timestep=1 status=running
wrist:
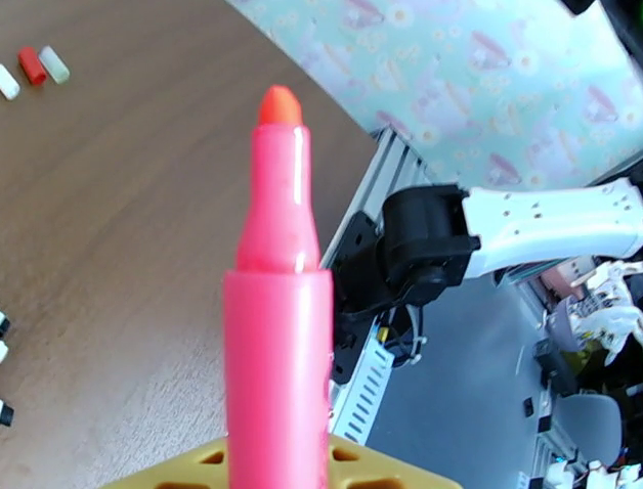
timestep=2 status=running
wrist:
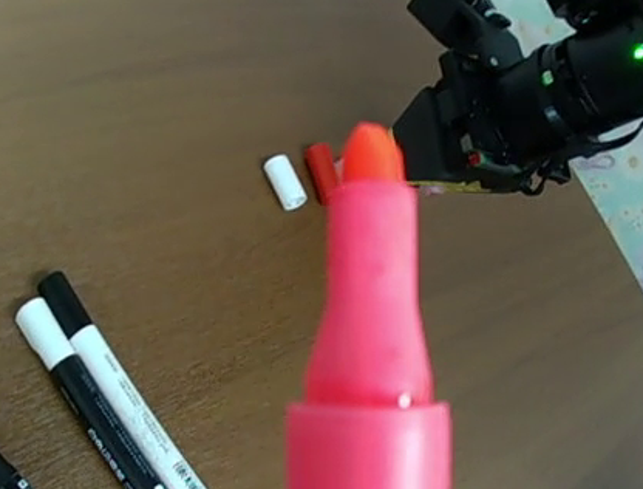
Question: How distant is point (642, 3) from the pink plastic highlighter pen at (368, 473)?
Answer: 305 millimeters.

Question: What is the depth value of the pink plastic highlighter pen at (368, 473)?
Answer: 47 millimeters.

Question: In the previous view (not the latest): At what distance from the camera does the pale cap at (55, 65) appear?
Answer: 301 millimeters.

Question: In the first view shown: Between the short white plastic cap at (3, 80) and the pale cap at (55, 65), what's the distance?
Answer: 54 millimeters.

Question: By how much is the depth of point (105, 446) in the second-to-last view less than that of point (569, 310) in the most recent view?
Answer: 262 millimeters.

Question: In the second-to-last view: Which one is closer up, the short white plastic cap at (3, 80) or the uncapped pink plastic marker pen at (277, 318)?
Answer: The uncapped pink plastic marker pen.

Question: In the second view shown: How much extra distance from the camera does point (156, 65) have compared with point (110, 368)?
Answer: 126 millimeters.

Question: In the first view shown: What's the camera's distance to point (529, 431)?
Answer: 572 millimeters.

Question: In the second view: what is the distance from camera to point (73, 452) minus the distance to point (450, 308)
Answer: -164 millimeters.

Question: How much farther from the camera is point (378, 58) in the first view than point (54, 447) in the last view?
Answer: 330 millimeters.

